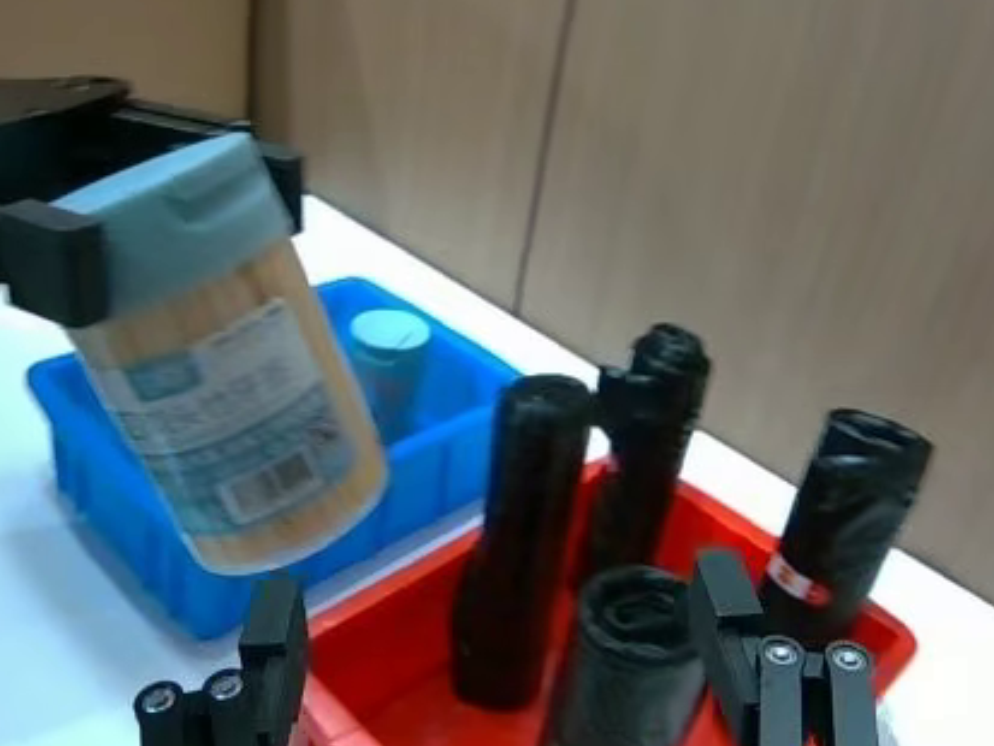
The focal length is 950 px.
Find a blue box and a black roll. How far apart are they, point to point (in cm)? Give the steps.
Blue box: pixel (441, 460), depth ≈ 52.5 cm
Black roll: pixel (629, 689), depth ≈ 27.5 cm
Offset in the image plane ≈ 6.8 cm
Depth offset = 52.5 − 27.5 = 25.0 cm
Straight-line distance = √(offset in the image plane² + depth offset²) = √(6.8² + 25.0²) = 25.9 cm
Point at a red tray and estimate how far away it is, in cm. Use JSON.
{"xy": [393, 677], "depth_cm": 42.9}
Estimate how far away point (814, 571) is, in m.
0.405
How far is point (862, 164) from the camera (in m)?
0.560
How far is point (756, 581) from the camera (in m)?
0.468
